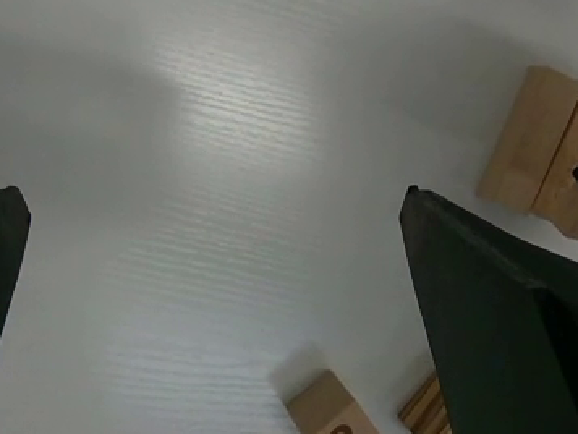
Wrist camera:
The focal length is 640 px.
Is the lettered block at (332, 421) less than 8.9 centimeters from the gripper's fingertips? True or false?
False.
